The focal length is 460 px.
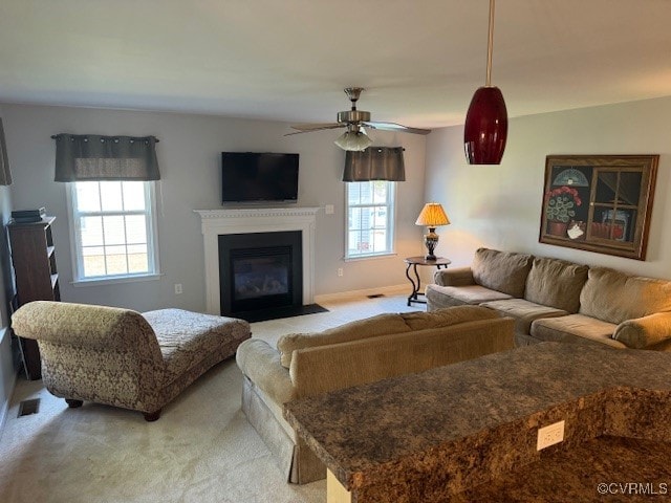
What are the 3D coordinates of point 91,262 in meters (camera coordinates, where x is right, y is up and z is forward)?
(-2.65, -0.12, 4.97)

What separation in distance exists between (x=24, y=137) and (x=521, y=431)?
5.04 metres

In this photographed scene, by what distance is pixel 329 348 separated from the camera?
99.3 inches

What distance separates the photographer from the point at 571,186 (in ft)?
15.3

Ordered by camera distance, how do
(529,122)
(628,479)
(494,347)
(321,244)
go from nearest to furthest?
(628,479) → (494,347) → (529,122) → (321,244)

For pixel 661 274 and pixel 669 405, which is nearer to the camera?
pixel 669 405

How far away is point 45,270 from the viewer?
12.8 ft

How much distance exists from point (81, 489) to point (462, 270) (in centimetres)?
430

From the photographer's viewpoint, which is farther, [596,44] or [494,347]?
[494,347]

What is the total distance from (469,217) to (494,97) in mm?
4832

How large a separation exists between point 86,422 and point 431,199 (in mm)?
5079

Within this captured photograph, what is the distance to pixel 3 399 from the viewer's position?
337cm

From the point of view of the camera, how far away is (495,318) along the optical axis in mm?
3066

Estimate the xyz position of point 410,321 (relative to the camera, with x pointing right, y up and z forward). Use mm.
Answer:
(461, -429, 2814)

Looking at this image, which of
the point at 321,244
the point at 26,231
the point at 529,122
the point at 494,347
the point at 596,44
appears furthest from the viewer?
the point at 321,244

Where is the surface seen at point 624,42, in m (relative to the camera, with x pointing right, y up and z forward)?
(1.41, 1.02, 2.23)

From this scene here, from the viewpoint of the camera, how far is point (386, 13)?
1.83m

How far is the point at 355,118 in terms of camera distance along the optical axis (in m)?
3.56

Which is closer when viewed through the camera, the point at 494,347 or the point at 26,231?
the point at 494,347

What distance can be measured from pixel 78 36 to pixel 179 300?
3.64 metres

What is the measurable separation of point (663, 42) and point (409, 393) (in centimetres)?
216

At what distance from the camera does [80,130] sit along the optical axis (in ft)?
15.3

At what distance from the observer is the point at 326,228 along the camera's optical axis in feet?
20.2
